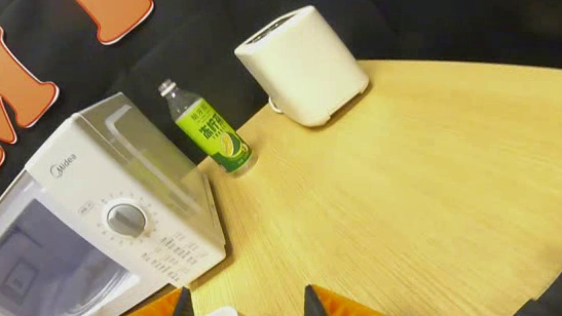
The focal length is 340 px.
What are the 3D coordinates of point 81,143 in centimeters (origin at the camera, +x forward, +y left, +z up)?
(26.1, 18.1, 1.4)

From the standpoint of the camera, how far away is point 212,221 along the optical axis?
1.274 feet

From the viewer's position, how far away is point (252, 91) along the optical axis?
2.551ft

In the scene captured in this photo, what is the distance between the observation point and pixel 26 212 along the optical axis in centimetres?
29.5

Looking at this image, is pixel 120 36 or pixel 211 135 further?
pixel 120 36

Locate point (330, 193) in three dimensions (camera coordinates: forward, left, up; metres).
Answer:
(0.350, -0.054, -0.043)

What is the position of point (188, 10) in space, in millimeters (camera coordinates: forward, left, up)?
(668, 206, 387)

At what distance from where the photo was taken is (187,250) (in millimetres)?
332

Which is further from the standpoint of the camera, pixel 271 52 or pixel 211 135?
pixel 211 135

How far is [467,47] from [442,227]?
68.7 centimetres

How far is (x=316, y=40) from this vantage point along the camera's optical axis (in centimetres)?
40.6

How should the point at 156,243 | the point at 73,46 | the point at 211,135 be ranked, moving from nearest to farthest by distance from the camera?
the point at 156,243, the point at 211,135, the point at 73,46

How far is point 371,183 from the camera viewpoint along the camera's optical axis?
0.32 metres

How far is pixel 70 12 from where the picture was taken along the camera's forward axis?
1.907ft

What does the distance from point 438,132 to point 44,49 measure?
2.651 feet

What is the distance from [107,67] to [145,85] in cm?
10.7

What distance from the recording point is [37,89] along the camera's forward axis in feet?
2.02

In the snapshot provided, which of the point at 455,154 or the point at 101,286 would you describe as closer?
the point at 455,154

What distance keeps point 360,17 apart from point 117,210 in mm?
794

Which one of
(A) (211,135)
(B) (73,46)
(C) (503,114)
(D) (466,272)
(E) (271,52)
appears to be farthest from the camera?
(B) (73,46)

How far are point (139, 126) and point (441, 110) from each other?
40.6 centimetres

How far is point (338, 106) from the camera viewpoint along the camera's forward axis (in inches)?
17.72

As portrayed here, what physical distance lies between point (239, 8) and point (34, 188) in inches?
24.93
